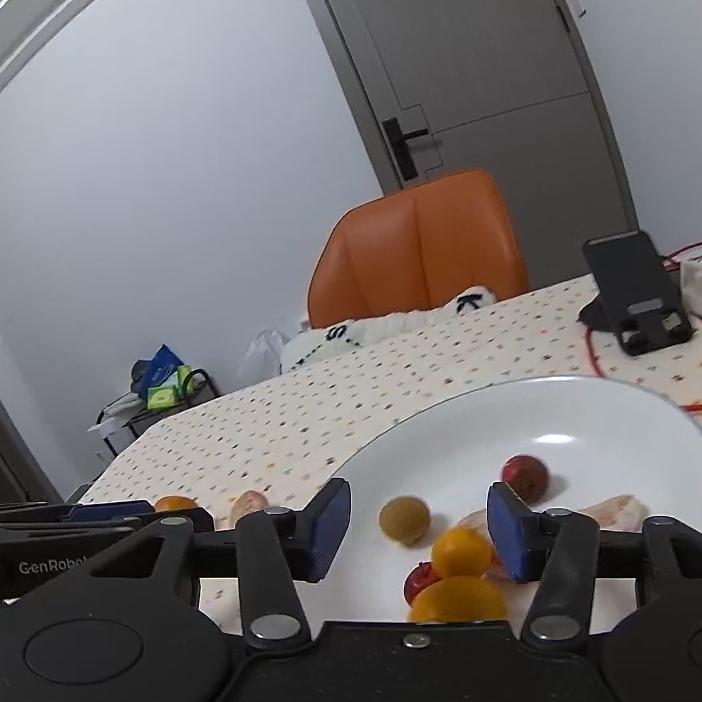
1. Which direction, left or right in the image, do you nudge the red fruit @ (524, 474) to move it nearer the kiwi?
left
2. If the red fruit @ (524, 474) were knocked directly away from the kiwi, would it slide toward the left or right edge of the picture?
right
